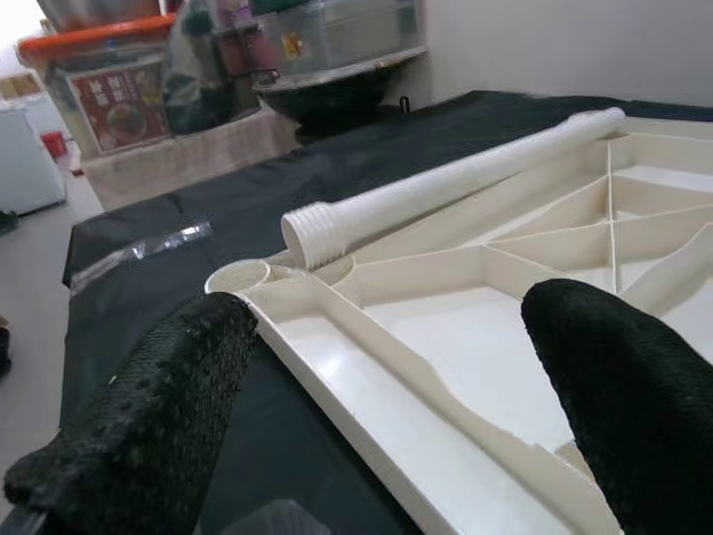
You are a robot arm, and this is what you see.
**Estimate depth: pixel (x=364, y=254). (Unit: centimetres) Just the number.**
35.2

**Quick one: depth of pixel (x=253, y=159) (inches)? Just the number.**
48.2

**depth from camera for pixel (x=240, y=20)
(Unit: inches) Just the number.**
45.9

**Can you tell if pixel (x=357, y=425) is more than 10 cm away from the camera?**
Yes

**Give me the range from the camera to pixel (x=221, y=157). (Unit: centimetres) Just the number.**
118.3

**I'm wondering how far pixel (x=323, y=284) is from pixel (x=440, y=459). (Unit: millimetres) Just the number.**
154

